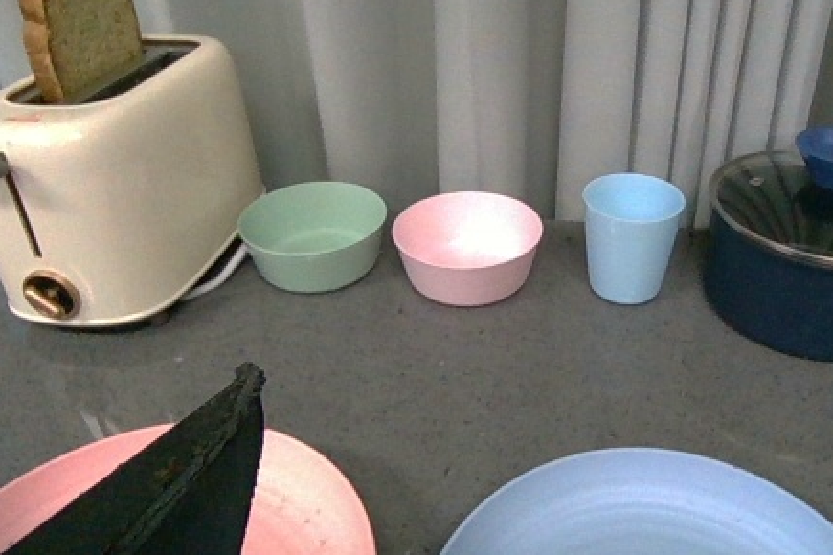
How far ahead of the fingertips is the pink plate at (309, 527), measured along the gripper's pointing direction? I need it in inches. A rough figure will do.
7in.
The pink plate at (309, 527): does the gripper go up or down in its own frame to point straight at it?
Down.
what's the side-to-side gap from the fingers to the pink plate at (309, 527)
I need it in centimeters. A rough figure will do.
Left by 11cm.
